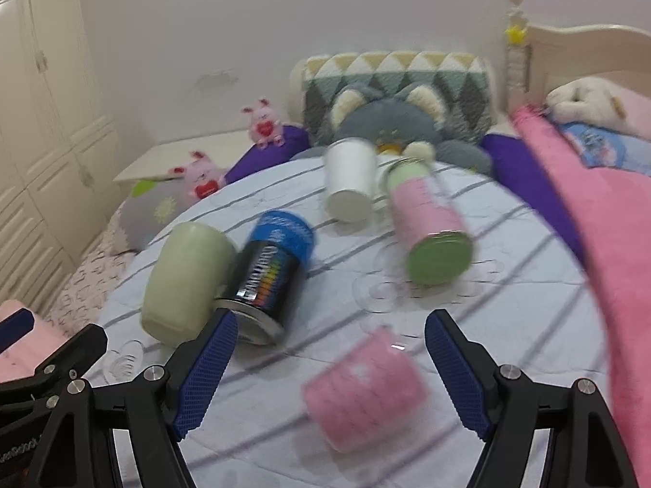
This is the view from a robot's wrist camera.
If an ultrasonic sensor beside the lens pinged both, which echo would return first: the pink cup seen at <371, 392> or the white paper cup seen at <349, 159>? the pink cup
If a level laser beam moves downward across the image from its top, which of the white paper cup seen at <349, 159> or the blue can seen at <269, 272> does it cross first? the white paper cup
